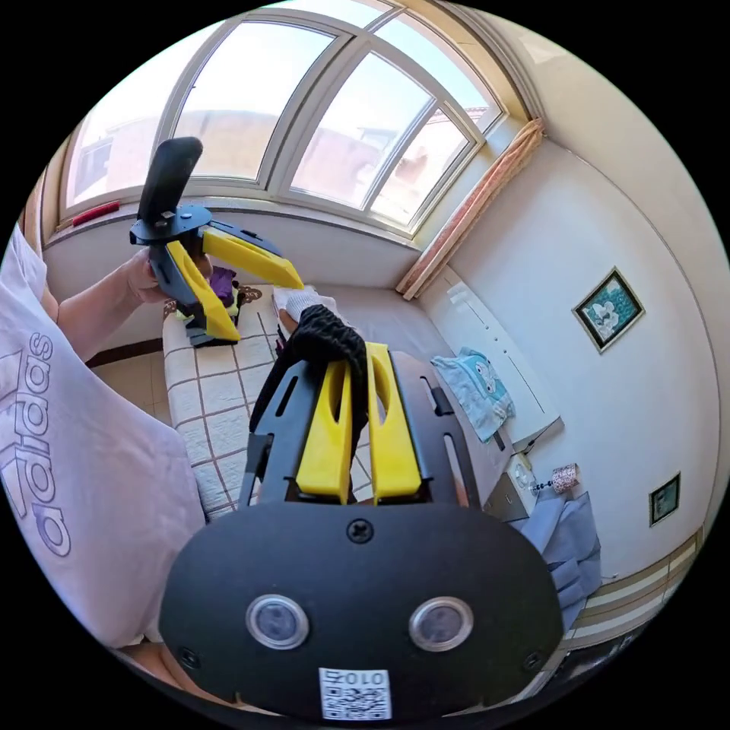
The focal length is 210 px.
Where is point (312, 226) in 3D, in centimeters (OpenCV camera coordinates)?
(-34.2, -92.0, 115.1)

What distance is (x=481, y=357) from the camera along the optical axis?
5.989 ft

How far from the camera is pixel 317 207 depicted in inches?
46.68

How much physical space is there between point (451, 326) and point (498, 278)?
0.674 m

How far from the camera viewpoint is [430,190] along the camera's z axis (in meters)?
1.507

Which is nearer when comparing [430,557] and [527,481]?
[430,557]

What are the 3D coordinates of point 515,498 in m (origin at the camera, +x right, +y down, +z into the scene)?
(1.374, 1.161, 1.479)

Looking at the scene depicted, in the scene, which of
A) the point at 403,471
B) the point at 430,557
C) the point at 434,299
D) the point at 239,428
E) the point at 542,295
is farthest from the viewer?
the point at 434,299

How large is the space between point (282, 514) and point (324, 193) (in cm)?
172.8

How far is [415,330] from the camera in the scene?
1894 millimetres

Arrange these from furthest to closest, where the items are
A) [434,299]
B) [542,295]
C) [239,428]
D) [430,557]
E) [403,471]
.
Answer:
[434,299] > [542,295] > [239,428] > [403,471] > [430,557]

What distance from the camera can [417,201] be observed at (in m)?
1.576

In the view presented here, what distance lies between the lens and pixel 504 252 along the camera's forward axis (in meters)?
1.533

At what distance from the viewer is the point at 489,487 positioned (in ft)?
4.282

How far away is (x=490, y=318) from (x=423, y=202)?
1285mm

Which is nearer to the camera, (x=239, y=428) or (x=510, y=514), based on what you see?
(x=239, y=428)

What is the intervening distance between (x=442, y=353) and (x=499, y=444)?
3.207 feet

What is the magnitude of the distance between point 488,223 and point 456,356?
1.365 metres

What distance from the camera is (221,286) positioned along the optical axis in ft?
2.593

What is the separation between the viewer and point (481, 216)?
1518mm

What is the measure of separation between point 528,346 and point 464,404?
828 millimetres

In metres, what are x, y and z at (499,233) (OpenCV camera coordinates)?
(1.238, -1.283, 1.496)
